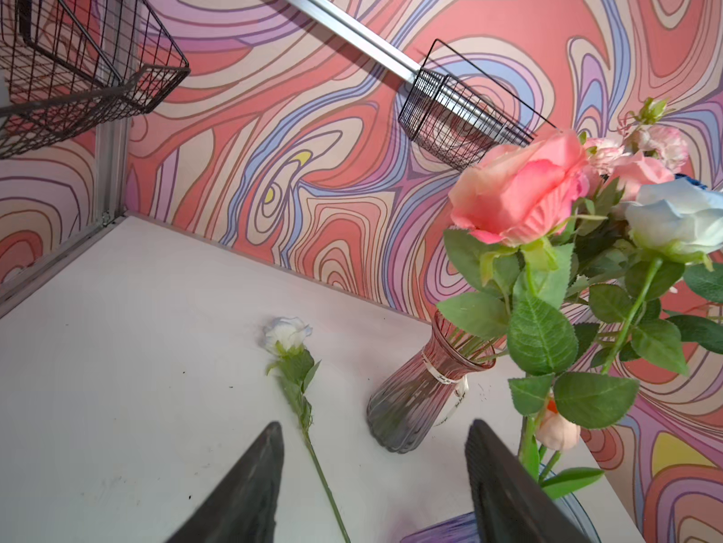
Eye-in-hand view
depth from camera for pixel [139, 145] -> 0.586 m
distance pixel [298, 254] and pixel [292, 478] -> 0.439 m
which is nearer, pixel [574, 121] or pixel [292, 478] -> pixel [292, 478]
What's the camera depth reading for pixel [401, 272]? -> 0.772 m
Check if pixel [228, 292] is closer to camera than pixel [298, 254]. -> yes
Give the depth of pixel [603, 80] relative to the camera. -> 0.575 m
